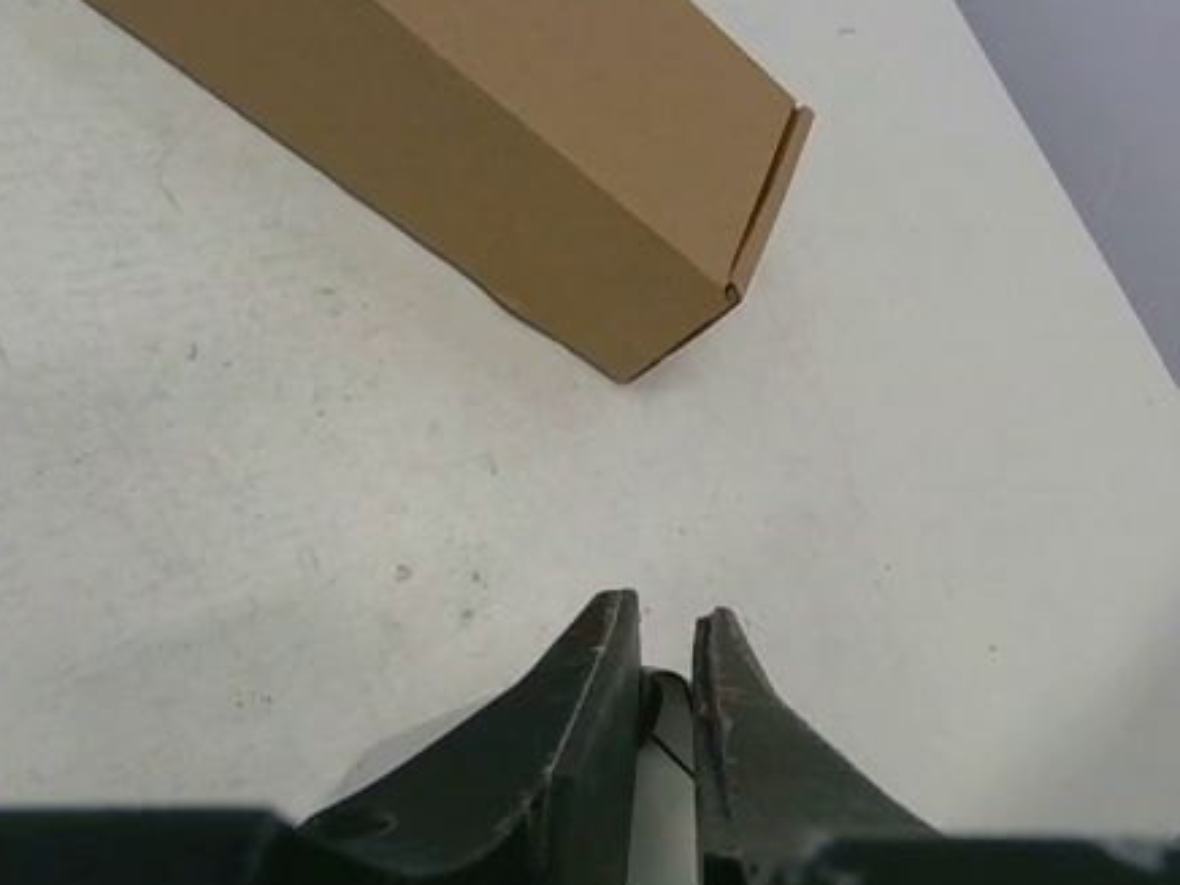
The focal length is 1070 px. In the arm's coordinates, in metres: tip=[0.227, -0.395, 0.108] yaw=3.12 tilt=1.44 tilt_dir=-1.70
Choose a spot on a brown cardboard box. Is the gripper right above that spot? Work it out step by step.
Brown cardboard box: at (418, 12)
Going straight down, the gripper lands at: (378, 770)
Gap right in the image ≈ -0.040 m (measured in the arm's xy plane; from this camera angle, the point appears right of the landing spot)
Gap up in the image ≈ 0.147 m
Image right, in the arm's axes = (cos(yaw), sin(yaw)) = (cos(3.12), sin(3.12)) = (-1.000, 0.022)
Image up, in the arm's axes = (-sin(yaw), cos(yaw)) = (-0.022, -1.000)
Move = gap right * image right + gap up * image up = -0.040 * (-1.000, 0.022) + 0.147 * (-0.022, -1.000) = (0.037, -0.148) m
Target = tip + move = (0.227, -0.395) + (0.037, -0.148) = (0.264, -0.543) m
Length of the move = sqrt(0.037^2 + (-0.148)^2) = 0.153 m
Lined up (within 0.02 m)? 0.153 >= 0.02, so no
